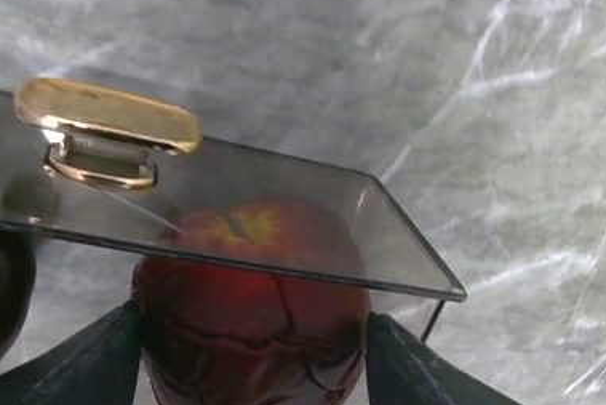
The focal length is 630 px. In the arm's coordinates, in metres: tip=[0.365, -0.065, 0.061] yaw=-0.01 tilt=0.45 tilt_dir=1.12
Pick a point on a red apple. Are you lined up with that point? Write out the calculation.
Red apple: pixel (253, 352)
Spot straight below the gripper: (252, 323)
Gap right in the image ≈ -0.002 m
Gap up in the image ≈ 0.003 m
Image right, in the arm's axes = (cos(yaw), sin(yaw)) = (cos(-0.01), sin(-0.01)) = (1.000, -0.010)
Image up, in the arm's axes = (-sin(yaw), cos(yaw)) = (0.010, 1.000)
Move = gap right × image right + gap up × image up = -0.002 × (1.000, -0.010) + 0.003 × (0.010, 1.000) = (-0.002, 0.003) m
Goal = tip + move = (0.365, -0.065) + (-0.002, 0.003) = (0.363, -0.062) m
Length of the move = √((-0.002)² + 0.003²) = 0.004 m
Lined up (within 0.02 m)? 0.004 < 0.02, so yes
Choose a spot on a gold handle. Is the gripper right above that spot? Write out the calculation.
Gold handle: pixel (107, 128)
Spot straight below the gripper: (252, 323)
Gap right in the image ≈ -0.028 m
Gap up in the image ≈ 0.049 m
Image right, in the arm's axes = (cos(yaw), sin(yaw)) = (cos(-0.01), sin(-0.01)) = (1.000, -0.010)
Image up, in the arm's axes = (-sin(yaw), cos(yaw)) = (0.010, 1.000)
Move = gap right × image right + gap up × image up = -0.028 × (1.000, -0.010) + 0.049 × (0.010, 1.000) = (-0.028, 0.049) m
Goal = tip + move = (0.365, -0.065) + (-0.028, 0.049) = (0.337, -0.016) m
Length of the move = √((-0.028)² + 0.049²) = 0.056 m
Lined up (within 0.02 m)? 0.056 ≥ 0.02, so no
